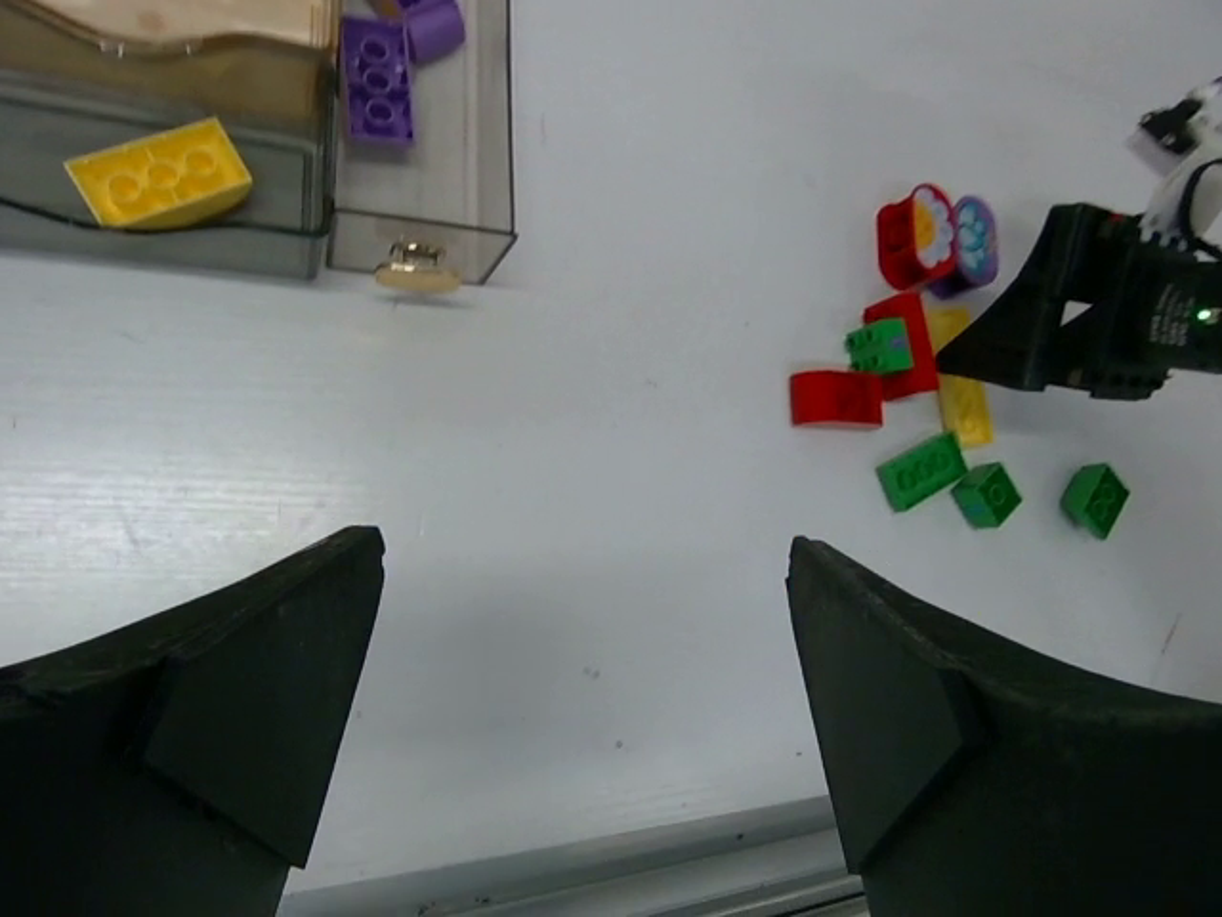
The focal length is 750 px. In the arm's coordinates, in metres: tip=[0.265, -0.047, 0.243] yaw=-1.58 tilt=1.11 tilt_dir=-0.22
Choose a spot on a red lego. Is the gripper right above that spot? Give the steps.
Red lego: pixel (825, 396)
Where the gripper would land: (410, 581)
Offset right in the image: about 0.230 m
Offset up in the image: about 0.112 m
Image right, in the arm's axes = (cos(yaw), sin(yaw)) = (cos(-1.58), sin(-1.58)) = (-0.009, -1.000)
Image up, in the arm's axes = (-sin(yaw), cos(yaw)) = (1.000, -0.009)
Move = offset right * image right + offset up * image up = 0.230 * (-0.009, -1.000) + 0.112 * (1.000, -0.009) = (0.110, -0.231) m
Goal = tip + move = (0.265, -0.047) + (0.110, -0.231) = (0.375, -0.278) m
Length of the move = sqrt(0.110^2 + (-0.231)^2) = 0.256 m
Lined up (within 0.02 m)? 0.256 >= 0.02, so no
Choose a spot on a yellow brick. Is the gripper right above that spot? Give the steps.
Yellow brick: pixel (172, 180)
Where the gripper would land: (410, 581)
Offset right in the image: about -0.115 m
Offset up in the image: about 0.168 m
Image right, in the arm's axes = (cos(yaw), sin(yaw)) = (cos(-1.58), sin(-1.58)) = (-0.009, -1.000)
Image up, in the arm's axes = (-sin(yaw), cos(yaw)) = (1.000, -0.009)
Move = offset right * image right + offset up * image up = -0.115 * (-0.009, -1.000) + 0.168 * (1.000, -0.009) = (0.169, 0.113) m
Goal = tip + move = (0.265, -0.047) + (0.169, 0.113) = (0.434, 0.066) m
Length of the move = sqrt(0.169^2 + 0.113^2) = 0.203 m
Lined up (within 0.02 m)? 0.203 >= 0.02, so no
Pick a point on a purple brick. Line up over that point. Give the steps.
Purple brick: pixel (371, 42)
Where the gripper would land: (410, 581)
Offset right in the image: about -0.038 m
Offset up in the image: about 0.257 m
Image right, in the arm's axes = (cos(yaw), sin(yaw)) = (cos(-1.58), sin(-1.58)) = (-0.009, -1.000)
Image up, in the arm's axes = (-sin(yaw), cos(yaw)) = (1.000, -0.009)
Move = offset right * image right + offset up * image up = -0.038 * (-0.009, -1.000) + 0.257 * (1.000, -0.009) = (0.257, 0.036) m
Goal = tip + move = (0.265, -0.047) + (0.257, 0.036) = (0.522, -0.011) m
Length of the move = sqrt(0.257^2 + 0.036^2) = 0.260 m
Lined up before moving (within 0.02 m)? 0.260 >= 0.02, so no
